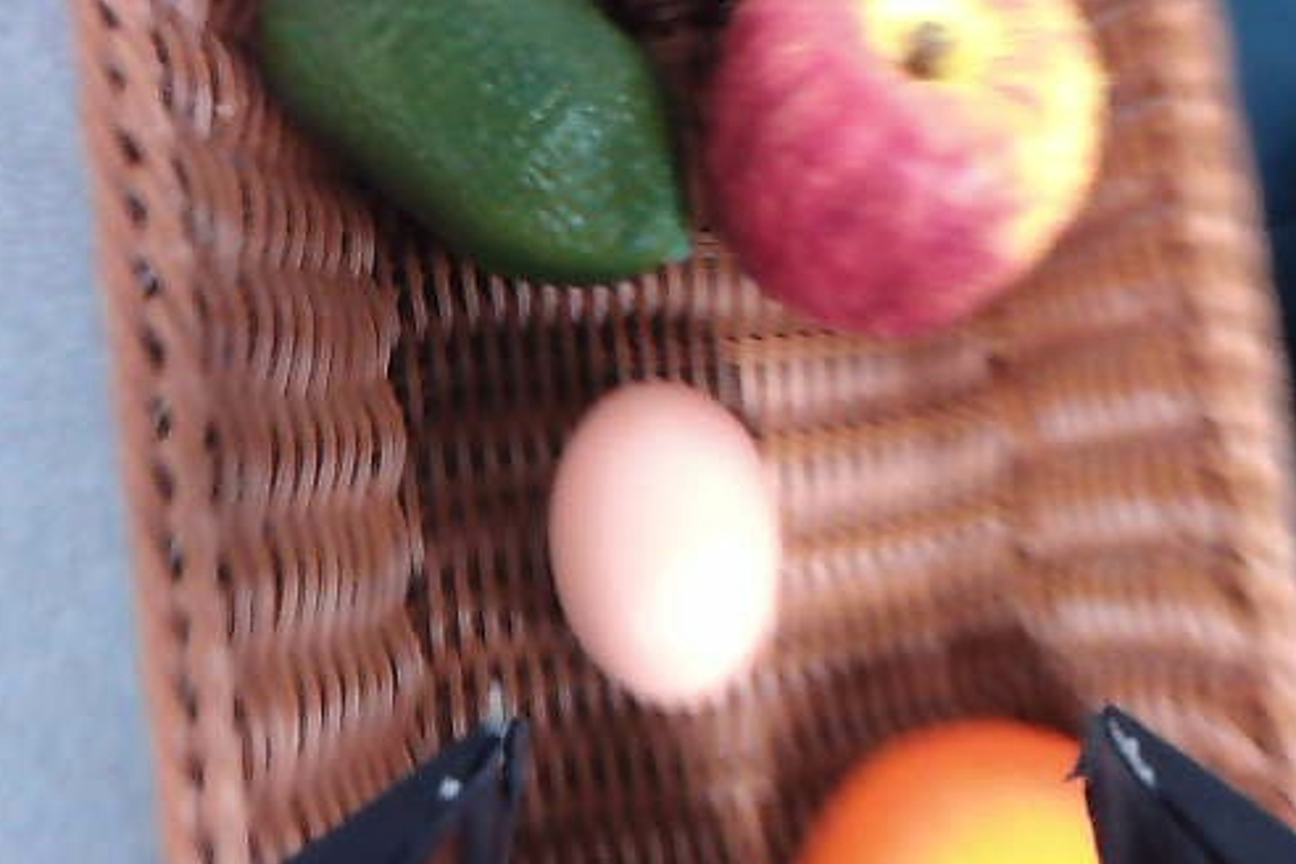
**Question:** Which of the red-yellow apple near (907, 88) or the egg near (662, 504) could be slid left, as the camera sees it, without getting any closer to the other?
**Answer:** the egg

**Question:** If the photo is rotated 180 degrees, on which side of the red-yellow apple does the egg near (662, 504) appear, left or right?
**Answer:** right

